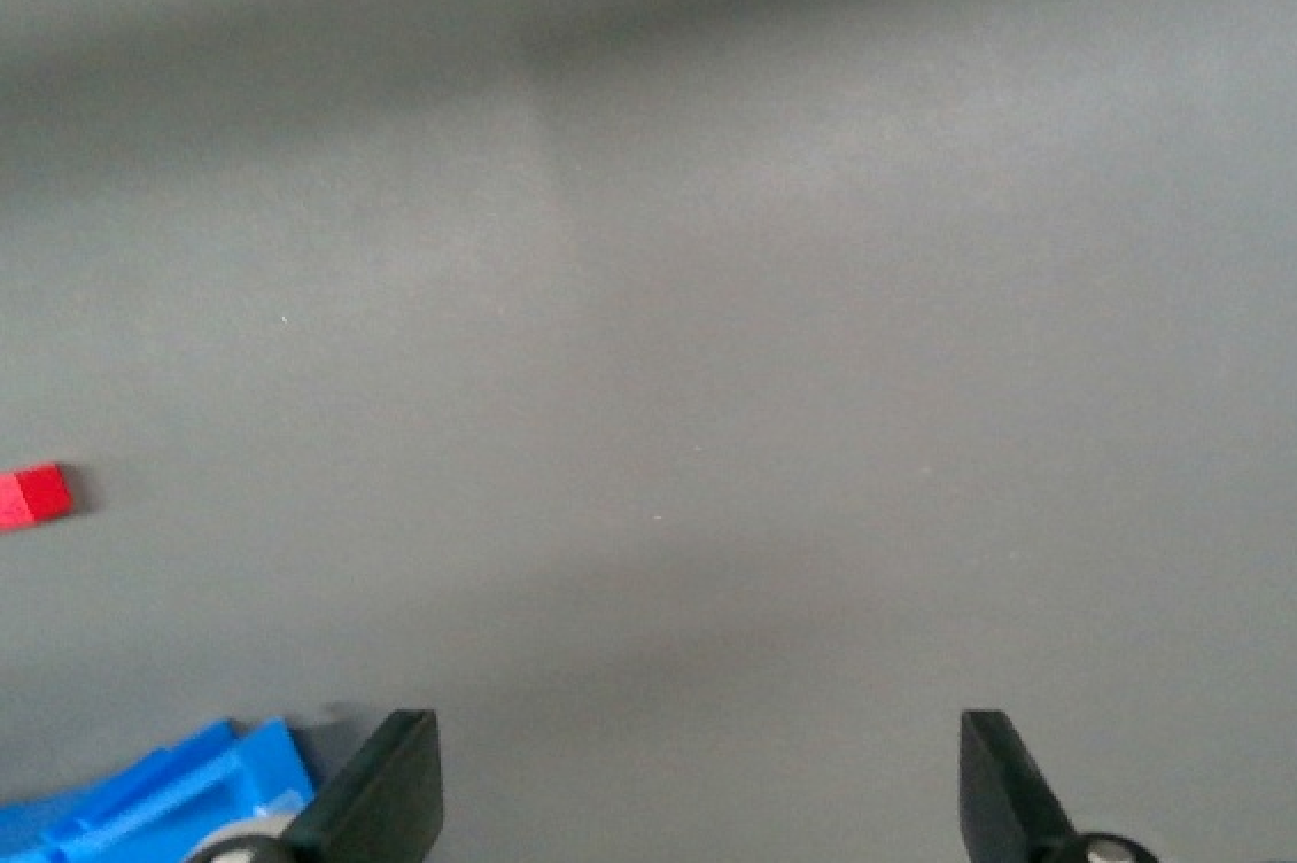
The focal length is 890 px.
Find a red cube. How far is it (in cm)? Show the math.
Location: (33, 494)
Edges: (27, 468), (38, 524)
Size in pixels = √((38 - 27)² + (524 - 468)²) = 57 px
True size ≈ 4.1 cm
Depth = focal length · true size / size in pixels = 890 · 4.1 / 57 = 64.0 cm
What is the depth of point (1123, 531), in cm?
61.4
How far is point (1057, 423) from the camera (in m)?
0.604
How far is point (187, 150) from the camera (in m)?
0.595
